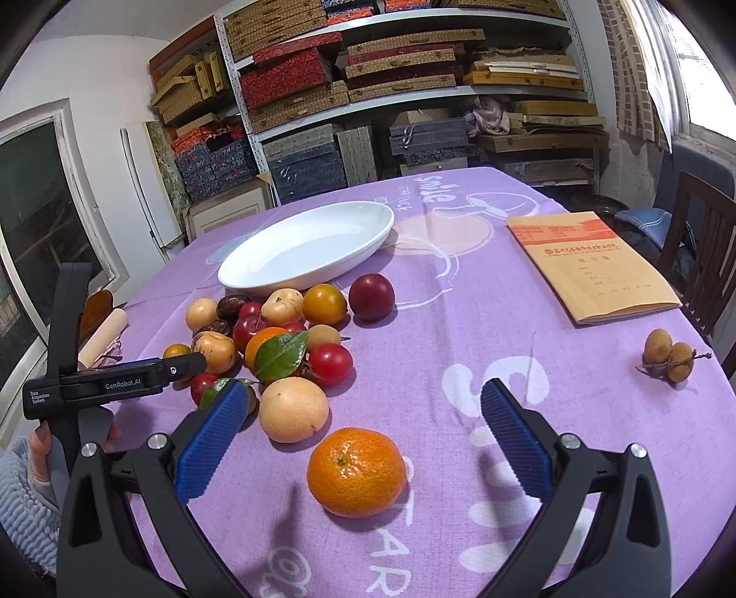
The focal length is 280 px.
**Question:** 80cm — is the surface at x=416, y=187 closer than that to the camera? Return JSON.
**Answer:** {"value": true}

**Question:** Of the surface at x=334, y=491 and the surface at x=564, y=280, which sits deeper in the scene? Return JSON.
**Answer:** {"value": "surface at x=564, y=280"}

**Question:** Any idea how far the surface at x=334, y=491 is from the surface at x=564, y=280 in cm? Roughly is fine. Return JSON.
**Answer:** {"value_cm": 26}

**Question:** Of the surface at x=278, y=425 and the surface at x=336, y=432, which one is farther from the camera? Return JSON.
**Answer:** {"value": "surface at x=278, y=425"}

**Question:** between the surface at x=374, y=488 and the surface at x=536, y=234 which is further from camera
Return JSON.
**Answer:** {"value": "surface at x=536, y=234"}

